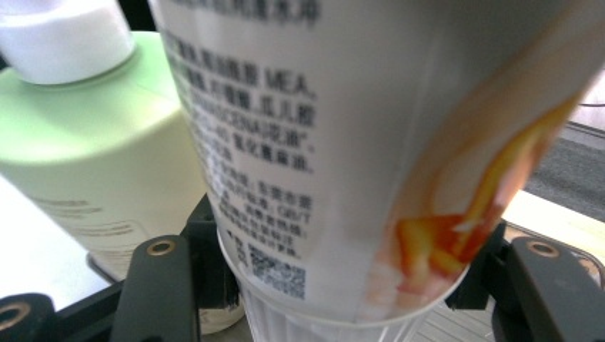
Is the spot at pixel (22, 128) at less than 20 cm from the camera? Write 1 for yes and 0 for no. 1
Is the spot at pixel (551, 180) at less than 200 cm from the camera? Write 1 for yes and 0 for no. 1
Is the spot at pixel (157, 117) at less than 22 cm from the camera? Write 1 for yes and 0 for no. 1
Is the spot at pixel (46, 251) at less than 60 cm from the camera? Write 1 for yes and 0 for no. 1
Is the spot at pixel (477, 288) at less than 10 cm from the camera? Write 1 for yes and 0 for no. 1
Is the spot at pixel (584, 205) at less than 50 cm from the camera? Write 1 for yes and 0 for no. 0
